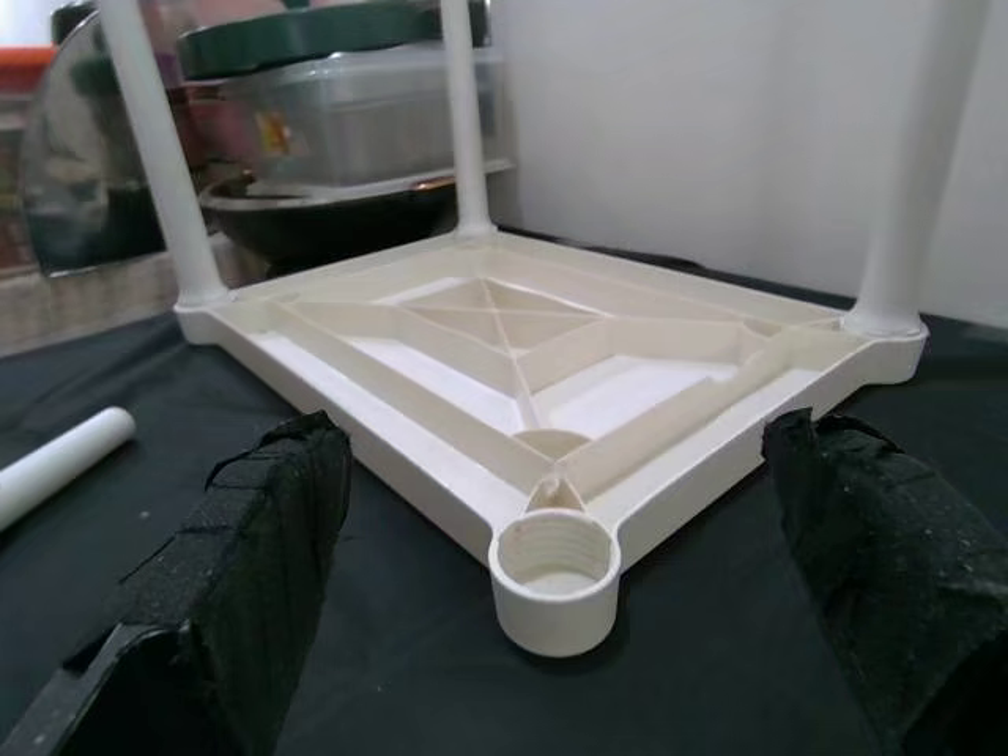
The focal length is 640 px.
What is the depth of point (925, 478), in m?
0.077
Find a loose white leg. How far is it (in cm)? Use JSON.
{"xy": [63, 466], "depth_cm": 40.8}
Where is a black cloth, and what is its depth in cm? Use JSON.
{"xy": [709, 660], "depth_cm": 26.9}
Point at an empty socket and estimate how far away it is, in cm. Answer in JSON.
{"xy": [550, 577], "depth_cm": 28.9}
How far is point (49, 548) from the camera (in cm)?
36.1
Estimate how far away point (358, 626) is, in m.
0.297
